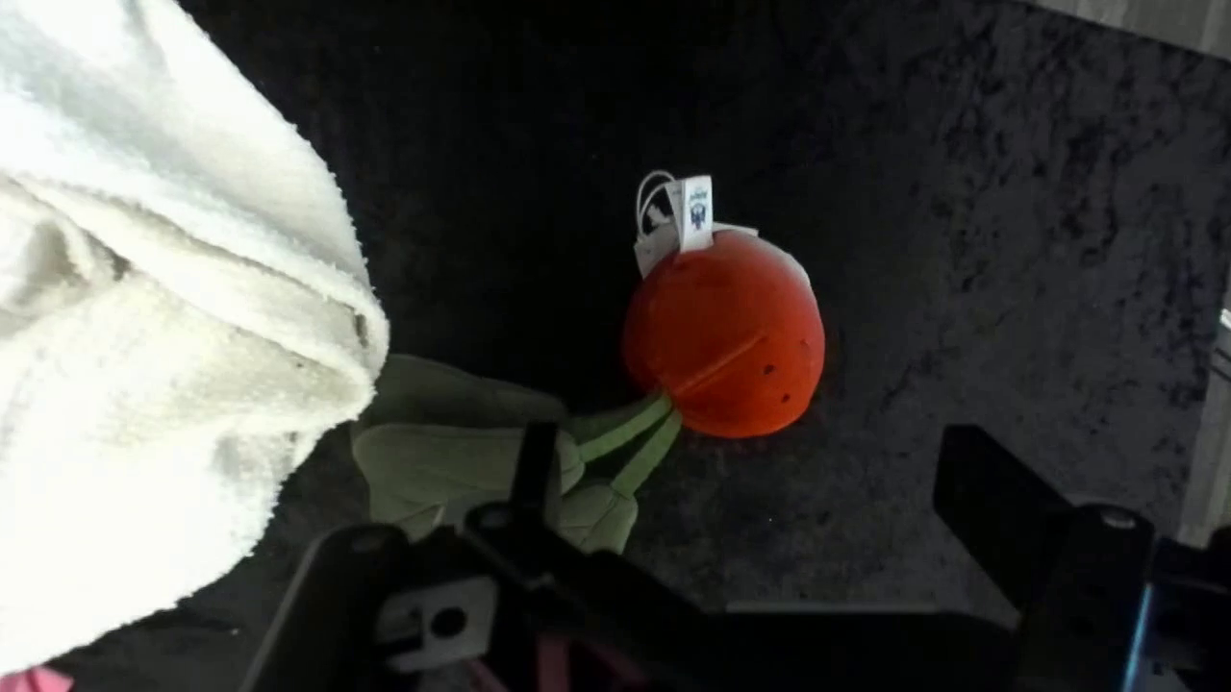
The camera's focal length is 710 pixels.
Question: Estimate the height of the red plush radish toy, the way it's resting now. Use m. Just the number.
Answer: 0.072

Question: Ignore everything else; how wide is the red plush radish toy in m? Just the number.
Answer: 0.069

